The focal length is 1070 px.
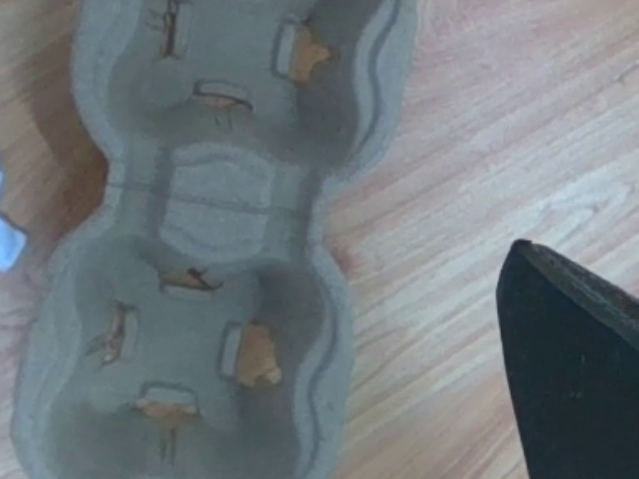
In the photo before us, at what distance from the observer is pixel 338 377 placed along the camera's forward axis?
351mm

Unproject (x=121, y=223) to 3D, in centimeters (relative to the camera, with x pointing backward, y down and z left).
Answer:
(-33.4, -0.5, 6.3)

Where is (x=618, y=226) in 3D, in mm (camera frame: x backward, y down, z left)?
(-410, -6, -109)

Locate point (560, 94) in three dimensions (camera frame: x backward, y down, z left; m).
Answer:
(-0.399, -0.054, -0.087)

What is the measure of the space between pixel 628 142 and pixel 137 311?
0.19 m

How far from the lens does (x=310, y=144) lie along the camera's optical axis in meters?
0.36

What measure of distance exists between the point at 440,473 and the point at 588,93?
150 millimetres

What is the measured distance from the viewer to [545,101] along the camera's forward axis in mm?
398

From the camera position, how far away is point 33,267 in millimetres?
370

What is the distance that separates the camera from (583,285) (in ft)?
0.42

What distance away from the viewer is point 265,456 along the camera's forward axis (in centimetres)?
36.7

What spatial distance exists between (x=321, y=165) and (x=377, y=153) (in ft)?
0.06

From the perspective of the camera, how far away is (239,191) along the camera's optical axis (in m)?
0.34

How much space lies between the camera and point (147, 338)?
1.250 ft

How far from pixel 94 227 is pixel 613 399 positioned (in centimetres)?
23.8

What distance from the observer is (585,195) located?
406 millimetres
